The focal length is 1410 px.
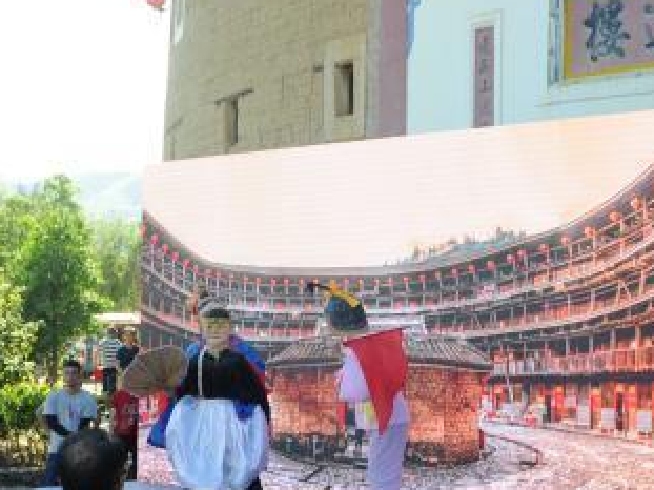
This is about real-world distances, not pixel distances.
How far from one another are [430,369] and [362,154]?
1.70 meters

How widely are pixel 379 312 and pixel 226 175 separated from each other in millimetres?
2054

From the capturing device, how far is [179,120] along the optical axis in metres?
18.3

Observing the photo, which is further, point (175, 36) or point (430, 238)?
point (175, 36)

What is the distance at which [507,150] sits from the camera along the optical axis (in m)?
9.60

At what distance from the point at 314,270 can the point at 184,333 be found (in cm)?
157

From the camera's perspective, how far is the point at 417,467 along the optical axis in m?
10.1

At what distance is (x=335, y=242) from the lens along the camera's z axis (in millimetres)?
10672

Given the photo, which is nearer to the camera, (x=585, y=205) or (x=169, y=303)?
(x=585, y=205)

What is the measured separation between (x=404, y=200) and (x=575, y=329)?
1.67m

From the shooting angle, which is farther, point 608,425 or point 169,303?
point 169,303

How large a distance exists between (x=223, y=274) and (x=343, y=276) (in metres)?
1.30

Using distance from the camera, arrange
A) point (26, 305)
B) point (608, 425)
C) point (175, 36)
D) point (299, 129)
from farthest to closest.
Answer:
point (26, 305), point (175, 36), point (299, 129), point (608, 425)

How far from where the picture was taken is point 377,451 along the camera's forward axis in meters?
7.97

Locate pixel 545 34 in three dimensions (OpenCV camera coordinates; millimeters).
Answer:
(1900, -1831, 12317)

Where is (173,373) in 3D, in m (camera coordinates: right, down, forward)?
(-0.99, 0.83, 9.04)

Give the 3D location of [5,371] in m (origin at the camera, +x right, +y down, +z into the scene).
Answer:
(-4.24, 1.66, 18.37)

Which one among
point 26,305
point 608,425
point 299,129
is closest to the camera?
point 608,425

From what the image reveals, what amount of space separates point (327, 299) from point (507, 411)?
179 cm

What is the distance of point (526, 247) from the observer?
31.2 ft

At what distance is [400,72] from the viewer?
1344 cm

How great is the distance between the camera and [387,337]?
817 cm

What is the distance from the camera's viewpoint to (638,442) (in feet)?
29.1
